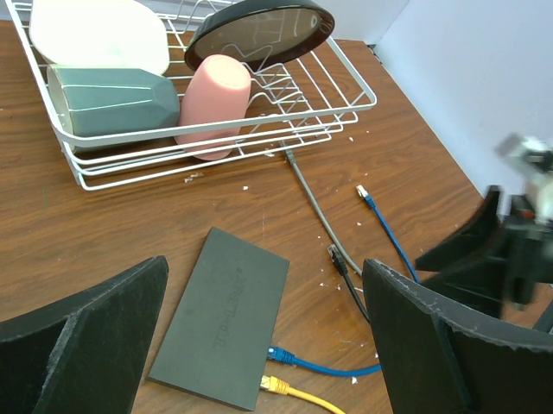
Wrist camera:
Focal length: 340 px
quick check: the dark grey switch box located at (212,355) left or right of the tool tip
left
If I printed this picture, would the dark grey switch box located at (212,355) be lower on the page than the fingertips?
yes
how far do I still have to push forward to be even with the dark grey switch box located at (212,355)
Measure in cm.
2.4cm
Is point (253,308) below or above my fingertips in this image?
below
